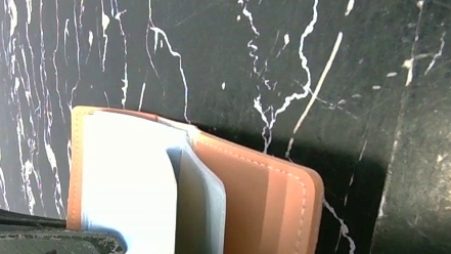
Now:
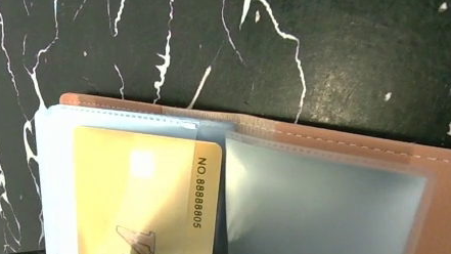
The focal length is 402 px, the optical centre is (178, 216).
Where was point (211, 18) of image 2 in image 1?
[142, 50]
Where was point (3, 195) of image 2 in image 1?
[60, 200]
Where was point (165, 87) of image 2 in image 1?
[126, 103]
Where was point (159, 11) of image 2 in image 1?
[121, 50]
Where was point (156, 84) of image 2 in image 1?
[123, 101]
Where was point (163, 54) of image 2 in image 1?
[124, 79]
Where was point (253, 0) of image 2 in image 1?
[159, 33]
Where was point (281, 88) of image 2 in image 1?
[177, 92]
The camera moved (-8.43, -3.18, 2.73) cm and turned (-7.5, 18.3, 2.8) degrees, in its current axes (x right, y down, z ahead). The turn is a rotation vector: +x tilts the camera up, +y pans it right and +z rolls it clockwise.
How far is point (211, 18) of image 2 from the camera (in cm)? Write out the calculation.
In image 1: (142, 50)
Lens distortion: small
With the camera's turn undone = (142, 50) rotated by (7.5, -18.3, -2.8) degrees = (-15, -29)
Parallax in x = -15 - 211 = -226 px
Pixels from centre = -15 - 178 = -193 px
Depth = (focal length * move right - pixels from centre * move ahead) / parallax = (402 * (-8.43) - (-193) * 2.73) / (-226) = (-3388.86 - (-526.89)) / (-226) = -2861.97 / (-226) = 12.7 cm
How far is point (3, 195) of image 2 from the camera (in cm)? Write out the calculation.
In image 1: (60, 200)
Lens distortion: small
With the camera's turn undone = (60, 200) rotated by (7.5, -18.3, -2.8) degrees = (-105, 149)
Parallax in x = -105 - 3 = -108 px
Pixels from centre = -105 - 178 = -283 px
Depth = (focal length * move right - pixels from centre * move ahead) / parallax = (402 * (-8.43) - (-283) * 2.73) / (-108) = (-3388.86 - (-772.59)) / (-108) = -2616.27 / (-108) = 24.2 cm
